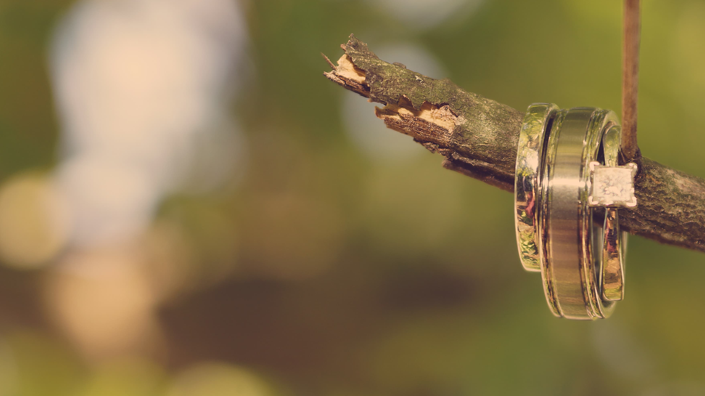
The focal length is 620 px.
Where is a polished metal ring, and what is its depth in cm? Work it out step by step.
Location: (573, 214)
Edge pixels: (573, 318), (575, 107)
Size in pixels = √((575 - 573)² + (318 - 107)²) = 211 px
Actual size ≈ 2.2 cm
Distance = focal length × actual size / size in pixels = 620 × 2.2 / 211 = 6.5 cm
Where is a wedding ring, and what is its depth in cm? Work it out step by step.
Location: (569, 205)
Edge pixels: (564, 109), (582, 319)
Size in pixels = √((582 - 564)² + (319 - 109)²) = 211 px
Actual size ≈ 2.2 cm
Distance = focal length × actual size / size in pixels = 620 × 2.2 / 211 = 6.5 cm
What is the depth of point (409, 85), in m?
0.064
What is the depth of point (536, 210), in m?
0.064
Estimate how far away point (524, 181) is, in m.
0.063
